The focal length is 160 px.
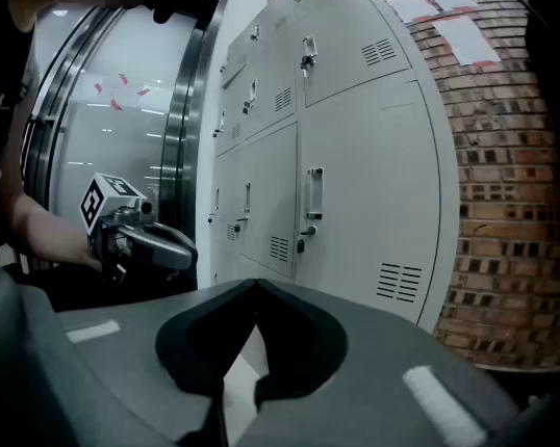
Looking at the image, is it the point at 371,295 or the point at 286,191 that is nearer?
the point at 371,295

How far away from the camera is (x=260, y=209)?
50.8 cm

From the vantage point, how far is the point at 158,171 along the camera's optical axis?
700 millimetres

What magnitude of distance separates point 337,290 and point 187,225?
0.765 m

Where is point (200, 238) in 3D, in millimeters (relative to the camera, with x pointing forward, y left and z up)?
(803, 438, -90)

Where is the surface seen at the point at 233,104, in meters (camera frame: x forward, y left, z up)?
(0.632, 0.219, 0.593)

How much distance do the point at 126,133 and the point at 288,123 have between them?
92.0cm

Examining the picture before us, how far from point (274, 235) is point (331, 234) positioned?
18.3 cm

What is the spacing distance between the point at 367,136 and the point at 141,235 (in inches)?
16.38

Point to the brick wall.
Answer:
(520, 206)

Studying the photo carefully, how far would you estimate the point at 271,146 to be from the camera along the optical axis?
46.1 cm

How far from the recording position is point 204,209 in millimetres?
797

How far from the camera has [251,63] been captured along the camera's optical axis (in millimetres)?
522

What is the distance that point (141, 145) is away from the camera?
614mm

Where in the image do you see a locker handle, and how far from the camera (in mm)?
(314, 192), 353 mm

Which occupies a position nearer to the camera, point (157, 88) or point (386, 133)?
point (386, 133)

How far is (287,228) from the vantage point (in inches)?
16.78

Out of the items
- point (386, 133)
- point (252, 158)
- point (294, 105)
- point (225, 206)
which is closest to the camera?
point (386, 133)

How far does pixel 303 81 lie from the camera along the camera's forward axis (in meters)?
0.355
